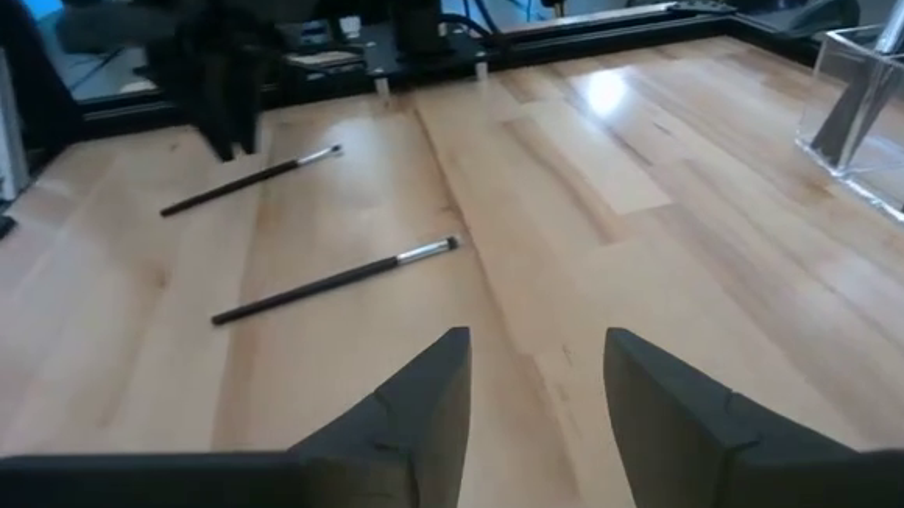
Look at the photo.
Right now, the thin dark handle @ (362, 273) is 203 mm from the gripper tips.
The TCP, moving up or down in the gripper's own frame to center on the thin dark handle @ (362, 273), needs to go 53 mm down.
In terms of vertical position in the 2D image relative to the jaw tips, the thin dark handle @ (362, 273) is further up.
